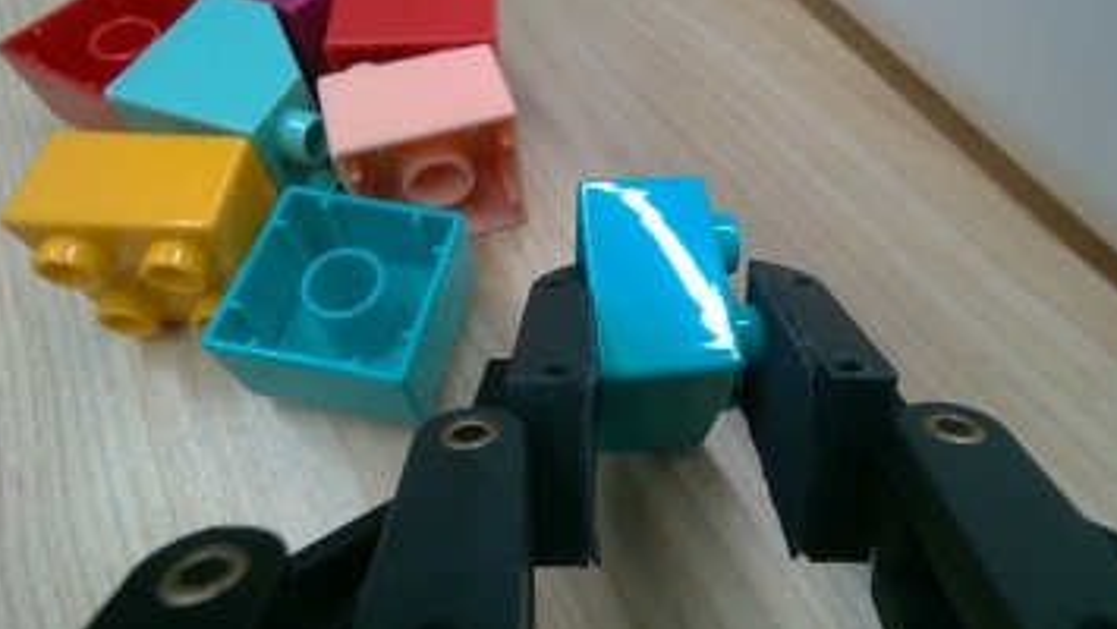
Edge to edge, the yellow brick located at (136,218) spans 3.4 cm.
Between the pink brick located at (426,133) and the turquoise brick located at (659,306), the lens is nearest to the turquoise brick.
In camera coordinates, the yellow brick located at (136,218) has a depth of 10.1 cm.
